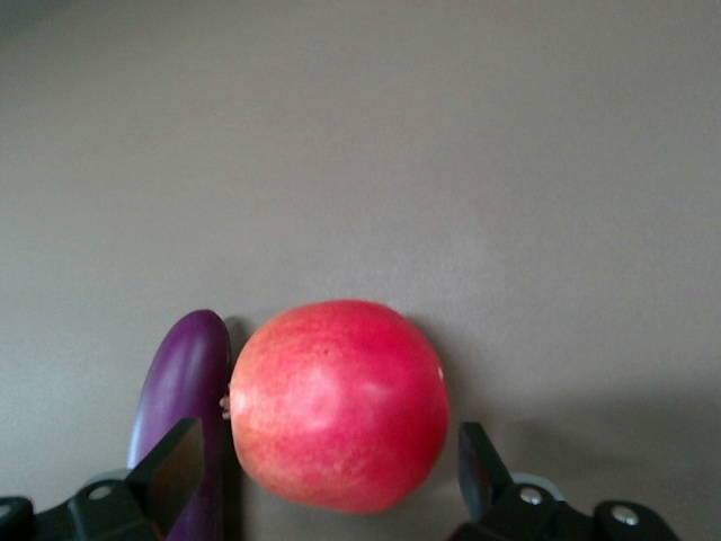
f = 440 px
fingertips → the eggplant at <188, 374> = 7 centimetres
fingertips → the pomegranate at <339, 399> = 3 centimetres
